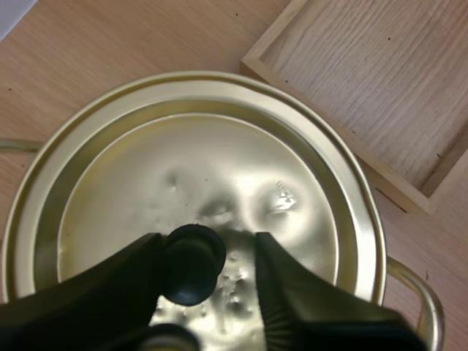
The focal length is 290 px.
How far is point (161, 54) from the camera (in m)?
0.206
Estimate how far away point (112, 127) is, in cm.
13.1
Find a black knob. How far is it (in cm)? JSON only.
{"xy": [191, 252], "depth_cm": 11.4}
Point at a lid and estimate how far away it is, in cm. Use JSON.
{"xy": [220, 161], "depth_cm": 13.4}
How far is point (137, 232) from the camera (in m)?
0.132
